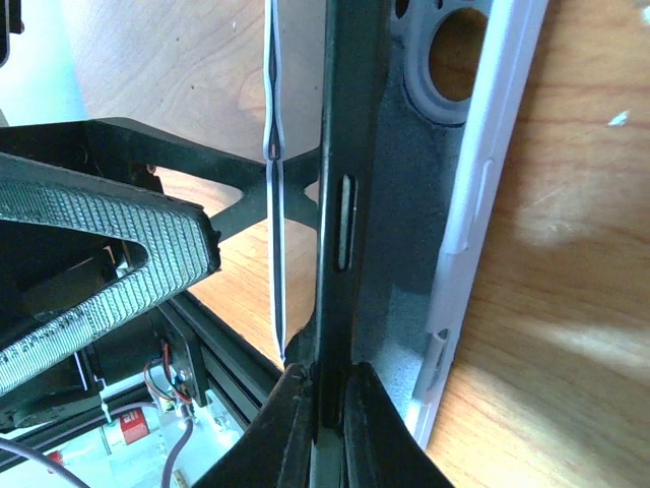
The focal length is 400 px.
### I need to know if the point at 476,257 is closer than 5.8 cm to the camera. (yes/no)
No.

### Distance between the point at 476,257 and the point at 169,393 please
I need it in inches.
Just about 12.9 in.

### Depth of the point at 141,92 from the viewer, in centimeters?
Roughly 27.4 cm from the viewpoint.

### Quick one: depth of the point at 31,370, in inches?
3.8 in, roughly.

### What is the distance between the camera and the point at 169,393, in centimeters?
About 33.7 cm.

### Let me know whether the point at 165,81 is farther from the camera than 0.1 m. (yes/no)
Yes.

